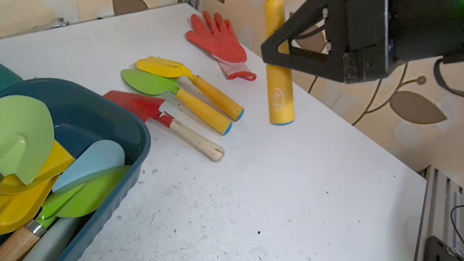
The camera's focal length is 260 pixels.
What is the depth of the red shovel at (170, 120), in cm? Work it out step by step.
Real size ≈ 18.8 cm
Endpoints: (119, 91), (223, 150)
Size in the image = sqrt((223 - 119)^2 + (150 - 91)^2) = 120 px
Distance from the camera = focal length * real size / size in the image = 260 * 18.8 / 120 = 40.7 cm
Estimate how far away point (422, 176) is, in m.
0.62
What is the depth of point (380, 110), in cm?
62.2
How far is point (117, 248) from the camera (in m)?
0.29
